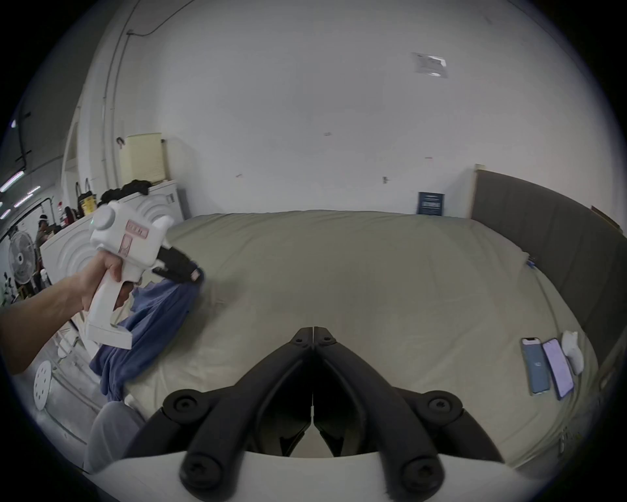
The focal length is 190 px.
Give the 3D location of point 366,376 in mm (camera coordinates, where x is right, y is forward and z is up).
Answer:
(21, 61, -50)

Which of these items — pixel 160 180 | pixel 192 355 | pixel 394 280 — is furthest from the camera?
pixel 160 180

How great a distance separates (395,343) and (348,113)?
112.3 cm

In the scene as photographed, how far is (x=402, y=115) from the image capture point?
0.800m

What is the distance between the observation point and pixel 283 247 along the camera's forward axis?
2.185 feet

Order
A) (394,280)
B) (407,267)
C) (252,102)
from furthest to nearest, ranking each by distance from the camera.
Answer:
(252,102), (407,267), (394,280)

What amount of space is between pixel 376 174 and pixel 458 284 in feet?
2.697

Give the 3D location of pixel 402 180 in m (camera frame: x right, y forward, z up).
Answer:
(0.530, 0.982, 0.423)

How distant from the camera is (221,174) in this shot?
1.220 meters

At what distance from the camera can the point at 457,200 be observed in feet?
3.051

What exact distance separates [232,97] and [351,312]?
1480mm

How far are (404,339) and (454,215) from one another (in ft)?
3.570

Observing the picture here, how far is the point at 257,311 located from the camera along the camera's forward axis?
387 millimetres

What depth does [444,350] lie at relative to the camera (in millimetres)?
255

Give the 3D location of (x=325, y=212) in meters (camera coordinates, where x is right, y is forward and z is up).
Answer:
(0.067, 1.031, 0.218)

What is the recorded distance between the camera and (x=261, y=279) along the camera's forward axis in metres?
0.496

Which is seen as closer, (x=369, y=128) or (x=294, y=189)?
(x=369, y=128)

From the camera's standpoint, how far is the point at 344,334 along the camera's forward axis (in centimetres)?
32.2

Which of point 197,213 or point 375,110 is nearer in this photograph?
point 375,110

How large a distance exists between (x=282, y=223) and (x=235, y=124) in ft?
2.777

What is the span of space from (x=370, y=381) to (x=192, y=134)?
176.3 cm

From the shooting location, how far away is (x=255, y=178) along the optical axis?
1180mm
